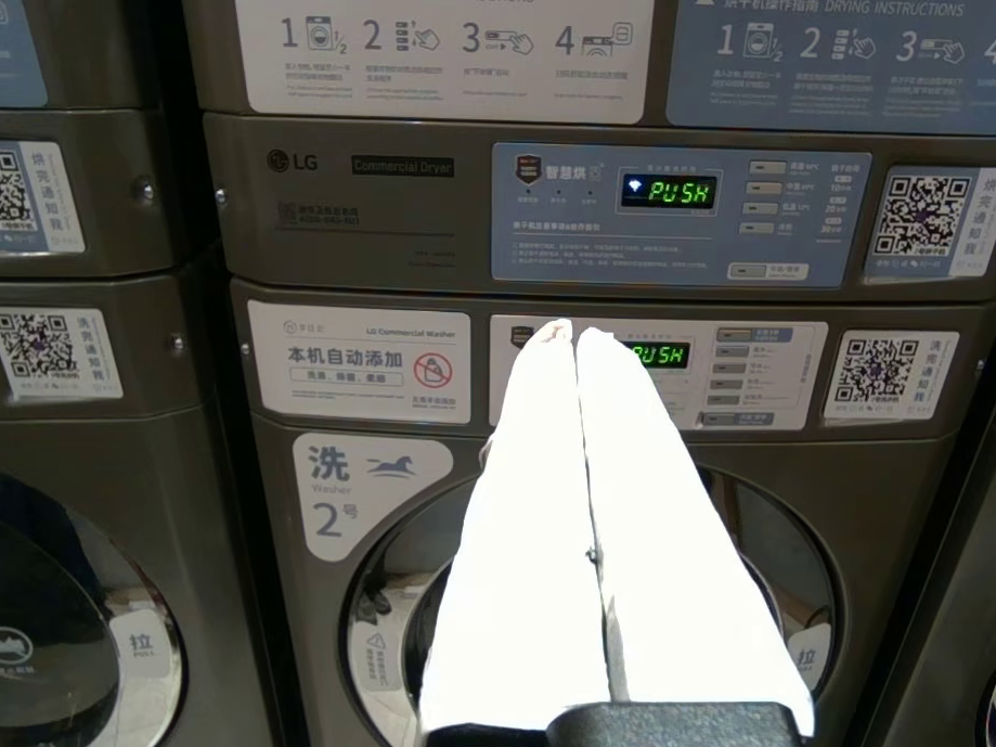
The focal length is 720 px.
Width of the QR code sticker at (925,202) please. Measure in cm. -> 6.4 centimeters
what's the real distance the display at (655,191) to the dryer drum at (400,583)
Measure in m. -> 0.457 meters
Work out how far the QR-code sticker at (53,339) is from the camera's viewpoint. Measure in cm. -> 61.4 centimeters
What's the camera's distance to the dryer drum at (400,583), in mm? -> 737 millimeters
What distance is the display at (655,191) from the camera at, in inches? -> 21.2 inches
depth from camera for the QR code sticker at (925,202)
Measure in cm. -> 54.9 centimeters
